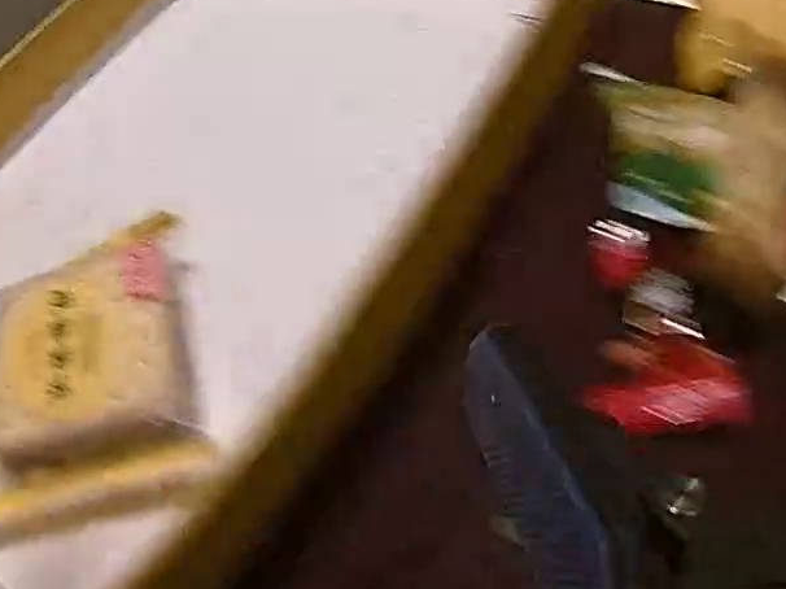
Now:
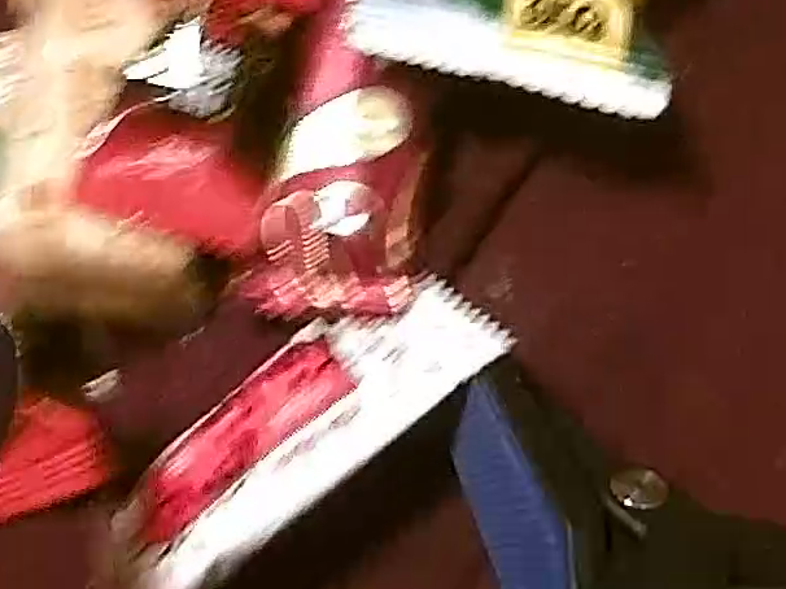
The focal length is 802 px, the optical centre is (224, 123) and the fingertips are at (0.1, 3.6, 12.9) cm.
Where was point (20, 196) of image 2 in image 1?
[729, 213]
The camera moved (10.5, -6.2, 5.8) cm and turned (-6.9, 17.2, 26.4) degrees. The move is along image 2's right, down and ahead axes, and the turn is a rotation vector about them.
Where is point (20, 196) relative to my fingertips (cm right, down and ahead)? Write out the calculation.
Same point in image 1: (729, 213)
Lens distortion: too large to triangulate
Estimated depth ≈ 14.3 cm
Right of the camera = (x - centre x) × depth / focal length = (20 - 224) × 14.3 / 802 = -3.6 cm
Down from the camera = (y - centre y) × depth / focal length = (196 - 123) × 14.3 / 802 = 1.3 cm
From the fingertips = (right, down, depth) - fingertips = (-3.6, 1.3, 14.3) - (0.1, 3.6, 12.9) = (-3.7, -2.3, 1.4) cm
Between the fingers? no
